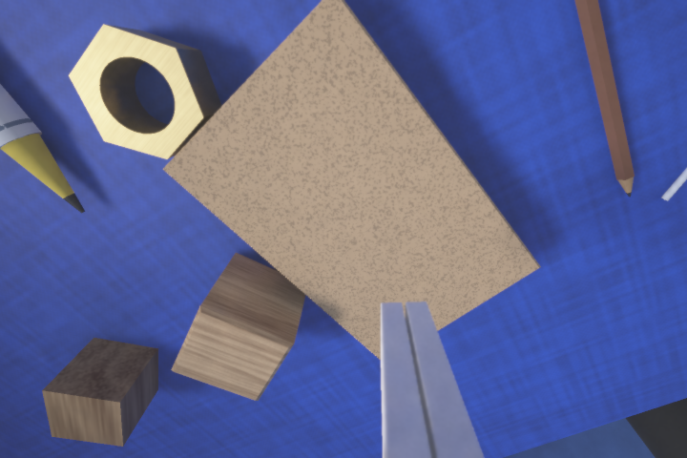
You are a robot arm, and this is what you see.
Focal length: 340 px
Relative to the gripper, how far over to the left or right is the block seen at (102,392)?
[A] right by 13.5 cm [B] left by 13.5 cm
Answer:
B
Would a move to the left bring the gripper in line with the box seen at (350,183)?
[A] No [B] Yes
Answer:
B
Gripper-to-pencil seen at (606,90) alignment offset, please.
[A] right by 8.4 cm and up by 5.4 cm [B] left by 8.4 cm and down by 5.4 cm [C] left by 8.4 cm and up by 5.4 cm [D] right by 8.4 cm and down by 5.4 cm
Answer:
A
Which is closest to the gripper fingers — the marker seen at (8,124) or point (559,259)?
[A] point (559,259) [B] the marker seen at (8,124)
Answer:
A
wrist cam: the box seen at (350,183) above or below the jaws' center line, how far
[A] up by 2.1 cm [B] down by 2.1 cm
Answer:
A
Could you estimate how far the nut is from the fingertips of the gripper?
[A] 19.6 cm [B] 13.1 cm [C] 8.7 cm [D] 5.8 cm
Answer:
B
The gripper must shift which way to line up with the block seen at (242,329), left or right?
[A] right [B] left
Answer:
B
